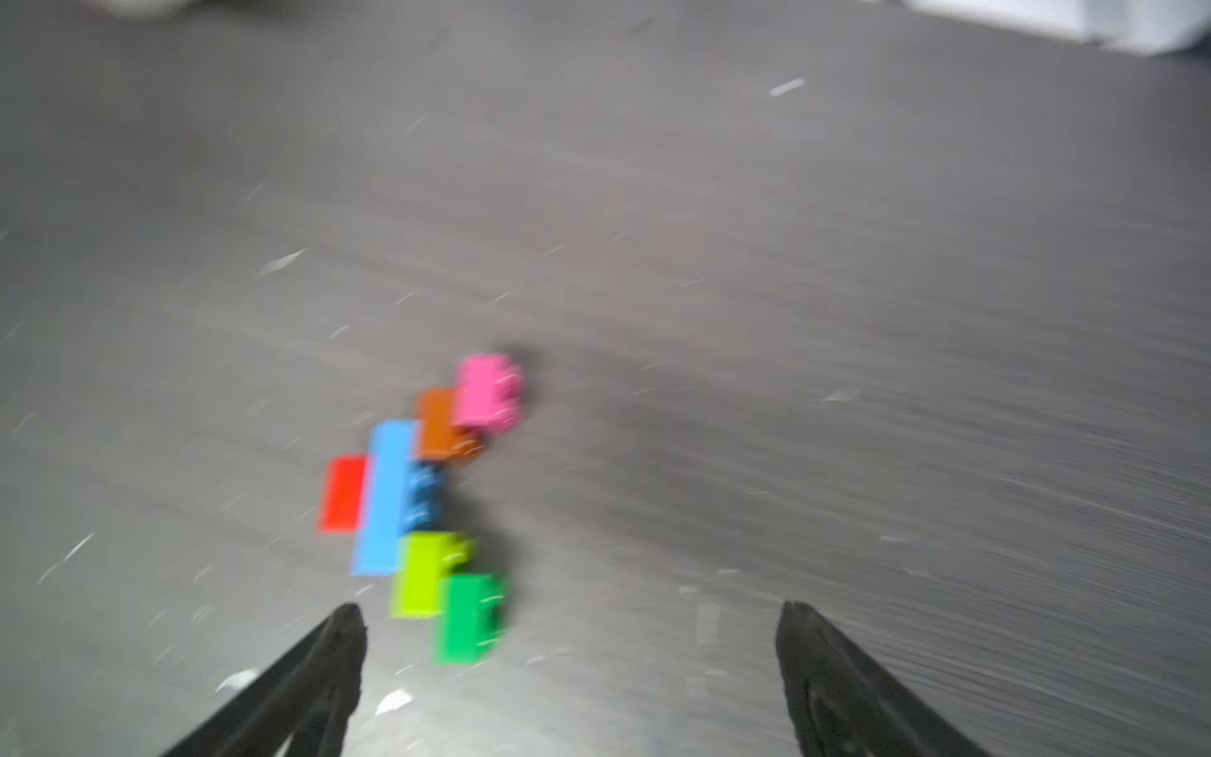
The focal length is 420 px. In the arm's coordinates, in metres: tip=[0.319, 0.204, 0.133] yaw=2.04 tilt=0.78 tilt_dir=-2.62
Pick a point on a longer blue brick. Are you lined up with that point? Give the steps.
Longer blue brick: pixel (386, 499)
Going straight down, the gripper lands at: (602, 573)
Offset right in the image ≈ -0.097 m
Offset up in the image ≈ 0.030 m
Image right, in the arm's axes = (cos(yaw), sin(yaw)) = (cos(2.04), sin(2.04)) = (-0.452, 0.892)
Image up, in the arm's axes = (-sin(yaw), cos(yaw)) = (-0.892, -0.452)
Move = offset right × image right + offset up × image up = -0.097 × (-0.452, 0.892) + 0.030 × (-0.892, -0.452) = (0.017, -0.100) m
New position = tip + move = (0.319, 0.204) + (0.017, -0.100) = (0.336, 0.104) m
Distance to move = √(0.017² + (-0.100)²) = 0.101 m
Lined up (within 0.02 m)? 0.101 ≥ 0.02, so no
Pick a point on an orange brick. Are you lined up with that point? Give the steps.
Orange brick: pixel (439, 422)
Going straight down, the gripper lands at: (602, 573)
Offset right in the image ≈ -0.077 m
Offset up in the image ≈ 0.063 m
Image right, in the arm's axes = (cos(yaw), sin(yaw)) = (cos(2.04), sin(2.04)) = (-0.452, 0.892)
Image up, in the arm's axes = (-sin(yaw), cos(yaw)) = (-0.892, -0.452)
Move = offset right × image right + offset up × image up = -0.077 × (-0.452, 0.892) + 0.063 × (-0.892, -0.452) = (-0.021, -0.097) m
New position = tip + move = (0.319, 0.204) + (-0.021, -0.097) = (0.298, 0.107) m
Distance to move = √((-0.021)² + (-0.097)²) = 0.099 m
Lined up (within 0.02 m)? 0.099 ≥ 0.02, so no
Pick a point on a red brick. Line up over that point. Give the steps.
Red brick: pixel (343, 492)
Going straight down, the gripper lands at: (602, 573)
Offset right in the image ≈ -0.120 m
Offset up in the image ≈ 0.033 m
Image right, in the arm's axes = (cos(yaw), sin(yaw)) = (cos(2.04), sin(2.04)) = (-0.452, 0.892)
Image up, in the arm's axes = (-sin(yaw), cos(yaw)) = (-0.892, -0.452)
Move = offset right × image right + offset up × image up = -0.120 × (-0.452, 0.892) + 0.033 × (-0.892, -0.452) = (0.025, -0.122) m
New position = tip + move = (0.319, 0.204) + (0.025, -0.122) = (0.344, 0.082) m
Distance to move = √(0.025² + (-0.122)²) = 0.125 m
Lined up before the move (within 0.02 m)? 0.125 ≥ 0.02, so no
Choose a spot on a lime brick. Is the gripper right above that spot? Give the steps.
Lime brick: pixel (422, 573)
Going straight down, the gripper lands at: (602, 573)
Offset right in the image ≈ -0.076 m
Offset up in the image ≈ 0.002 m
Image right, in the arm's axes = (cos(yaw), sin(yaw)) = (cos(2.04), sin(2.04)) = (-0.452, 0.892)
Image up, in the arm's axes = (-sin(yaw), cos(yaw)) = (-0.892, -0.452)
Move = offset right × image right + offset up × image up = -0.076 × (-0.452, 0.892) + 0.002 × (-0.892, -0.452) = (0.033, -0.069) m
New position = tip + move = (0.319, 0.204) + (0.033, -0.069) = (0.352, 0.135) m
Distance to move = √(0.033² + (-0.069)²) = 0.076 m
Lined up (within 0.02 m)? 0.076 ≥ 0.02, so no
